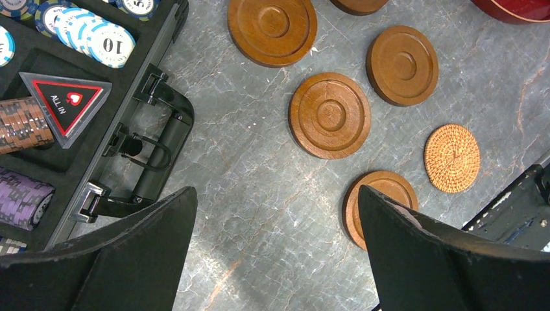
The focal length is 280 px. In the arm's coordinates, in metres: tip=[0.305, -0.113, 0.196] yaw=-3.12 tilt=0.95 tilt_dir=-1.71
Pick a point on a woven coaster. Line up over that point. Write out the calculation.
Woven coaster: at (451, 152)
Spot straight below the gripper: (242, 180)
Gap right in the picture ~ 0.301 m
Gap up in the picture ~ 0.036 m
Picture right, in the arm's axes = (cos(yaw), sin(yaw)) = (cos(-3.12), sin(-3.12)) = (-1.000, -0.022)
Picture up, in the arm's axes = (-sin(yaw), cos(yaw)) = (0.022, -1.000)
Move = gap right * picture right + gap up * picture up = 0.301 * (-1.000, -0.022) + 0.036 * (0.022, -1.000) = (-0.300, -0.043) m
New position = tip + move = (0.305, -0.113) + (-0.300, -0.043) = (0.005, -0.156) m
Distance to move = sqrt((-0.300)**2 + (-0.043)**2) = 0.303 m
Lined up before the move (within 0.02 m)? 0.303 >= 0.02, so no
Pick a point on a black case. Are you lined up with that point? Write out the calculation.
Black case: at (65, 168)
Spot straight below the gripper: (242, 180)
Gap right in the picture ~ -0.162 m
Gap up in the picture ~ 0.014 m
Picture right, in the arm's axes = (cos(yaw), sin(yaw)) = (cos(-3.12), sin(-3.12)) = (-1.000, -0.022)
Picture up, in the arm's axes = (-sin(yaw), cos(yaw)) = (0.022, -1.000)
Move = gap right * picture right + gap up * picture up = -0.162 * (-1.000, -0.022) + 0.014 * (0.022, -1.000) = (0.162, -0.010) m
New position = tip + move = (0.305, -0.113) + (0.162, -0.010) = (0.467, -0.123) m
Distance to move = sqrt(0.162**2 + (-0.010)**2) = 0.162 m
Lined up (within 0.02 m)? 0.162 >= 0.02, so no
